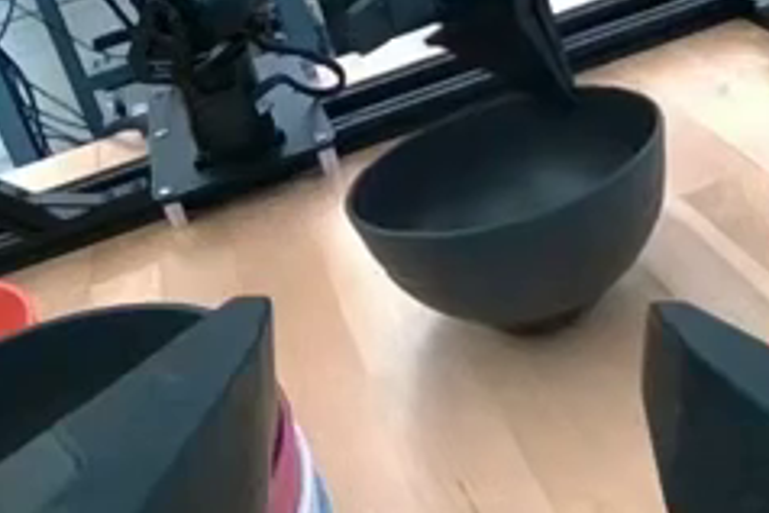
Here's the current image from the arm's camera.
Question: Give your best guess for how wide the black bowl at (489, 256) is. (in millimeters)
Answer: 139 mm

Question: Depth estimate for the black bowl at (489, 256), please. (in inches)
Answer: 16.9 in

